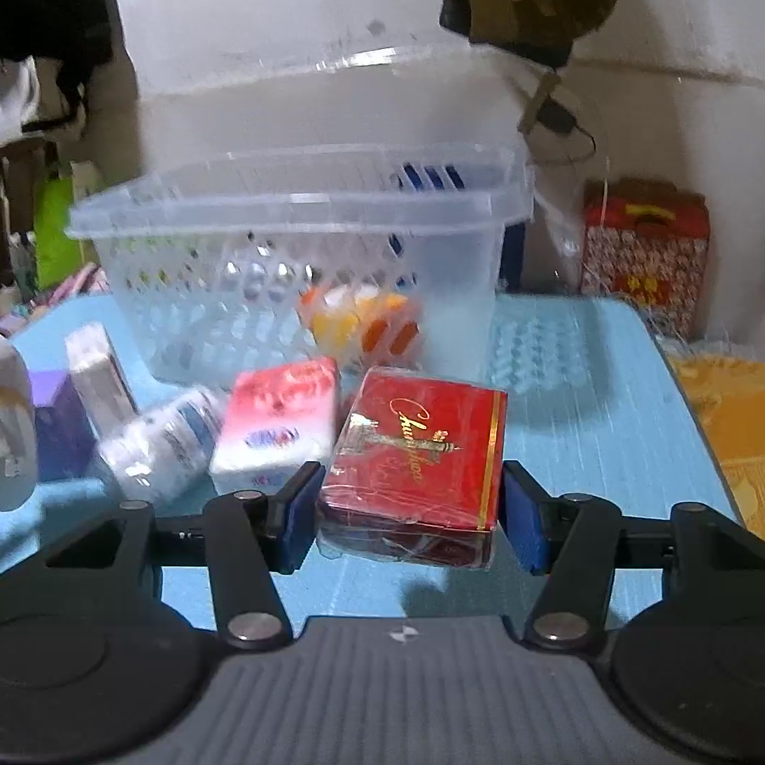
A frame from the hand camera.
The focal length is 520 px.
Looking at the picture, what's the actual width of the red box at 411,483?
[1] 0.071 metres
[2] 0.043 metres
2
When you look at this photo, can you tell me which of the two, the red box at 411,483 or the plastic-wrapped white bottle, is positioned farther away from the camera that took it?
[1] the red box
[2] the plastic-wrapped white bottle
2
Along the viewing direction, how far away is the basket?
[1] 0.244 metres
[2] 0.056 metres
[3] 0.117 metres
1
